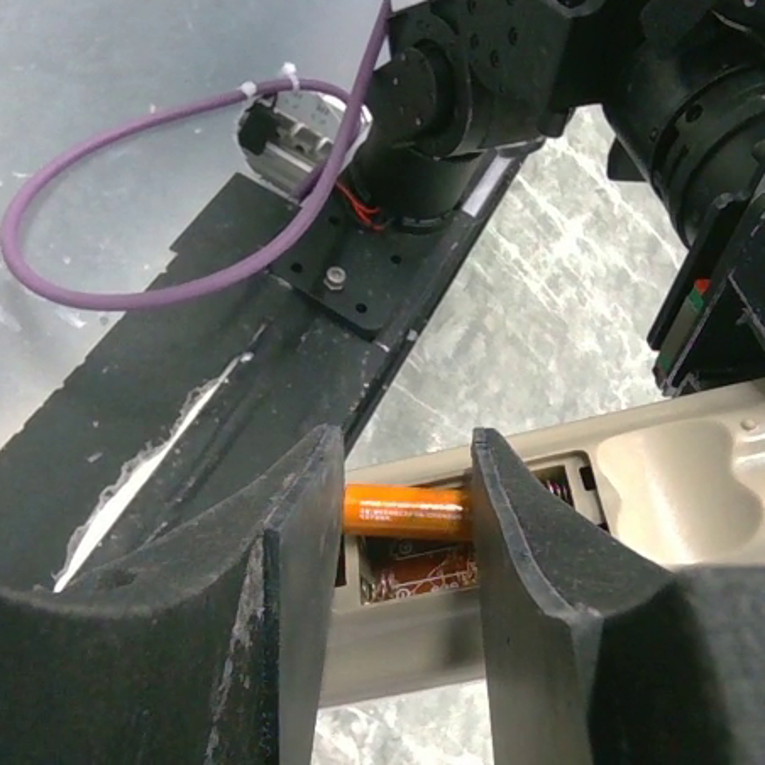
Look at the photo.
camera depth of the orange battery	14.4cm
